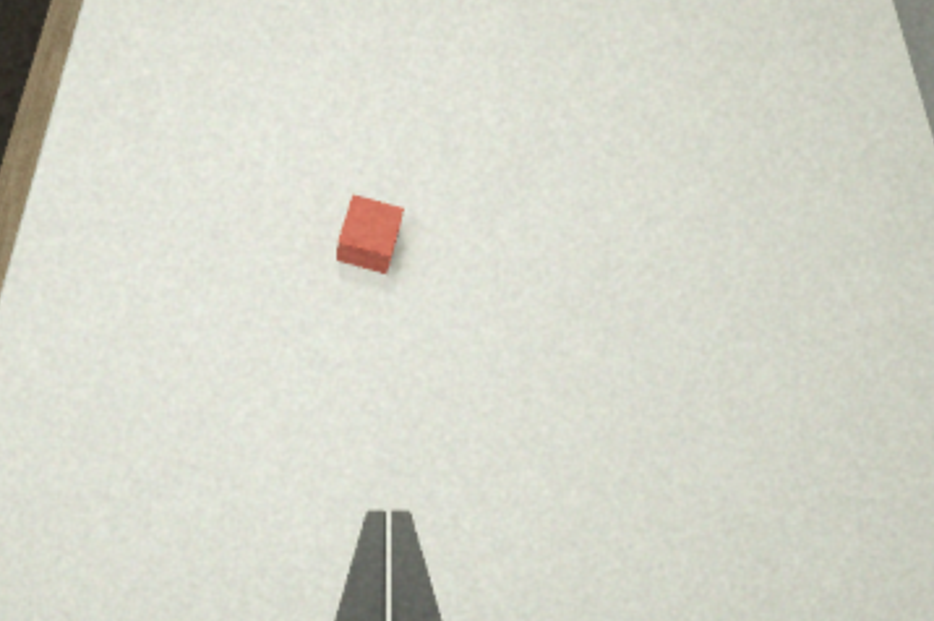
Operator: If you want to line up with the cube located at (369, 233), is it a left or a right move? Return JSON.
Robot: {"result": "left"}
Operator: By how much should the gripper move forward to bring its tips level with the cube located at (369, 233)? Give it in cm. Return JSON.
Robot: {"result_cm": 29.1}
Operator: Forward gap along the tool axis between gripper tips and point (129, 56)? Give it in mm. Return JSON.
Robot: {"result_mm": 371}
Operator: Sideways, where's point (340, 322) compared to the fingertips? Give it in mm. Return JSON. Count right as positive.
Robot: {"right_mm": -26}
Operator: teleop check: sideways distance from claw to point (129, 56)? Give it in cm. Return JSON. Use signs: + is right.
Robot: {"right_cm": -15.9}
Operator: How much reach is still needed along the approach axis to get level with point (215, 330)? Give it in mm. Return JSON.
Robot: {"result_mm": 286}
